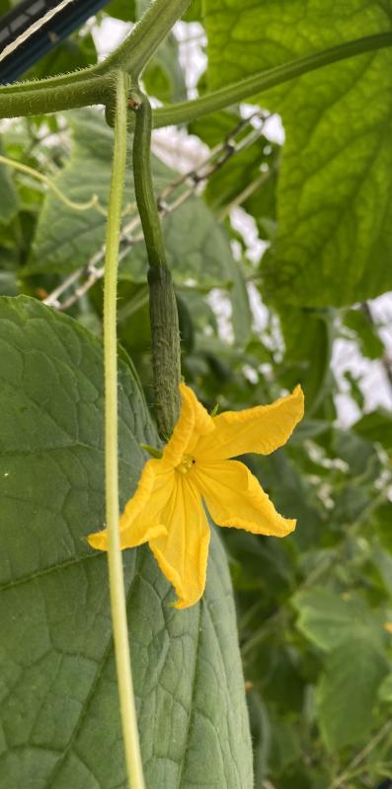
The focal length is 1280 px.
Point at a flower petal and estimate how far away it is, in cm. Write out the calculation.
Pixel: (184, 542)
Edges: (183, 475), (185, 608)
Apparent size = √((185 − 183)² + (608 − 475)²) = 133 px
Actual size ≈ 3.8 cm
Distance from the camera = focal length × actual size ÷ apparent size = 1280 × 3.8 ÷ 133 = 36.6 cm
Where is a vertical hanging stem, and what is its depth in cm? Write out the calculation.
Pixel: (158, 280)
Edges: (134, 94), (170, 434)
Apparent size = √((170 − 134)² + (434 − 94)²) = 342 px
Actual size ≈ 10.5 cm
Distance from the camera = focal length × actual size ÷ apparent size = 1280 × 10.5 ÷ 342 = 39.3 cm
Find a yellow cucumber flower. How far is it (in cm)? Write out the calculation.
Pixel: (204, 482)
Edges: (155, 555), (297, 388)
Apparent size = √((297 − 155)² + (555 − 388)²) = 219 px
Actual size ≈ 6.4 cm
Distance from the camera = focal length × actual size ÷ apparent size = 1280 × 6.4 ÷ 219 = 37.4 cm
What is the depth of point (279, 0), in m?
0.582
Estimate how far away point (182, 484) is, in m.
0.377
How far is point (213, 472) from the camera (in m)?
0.385
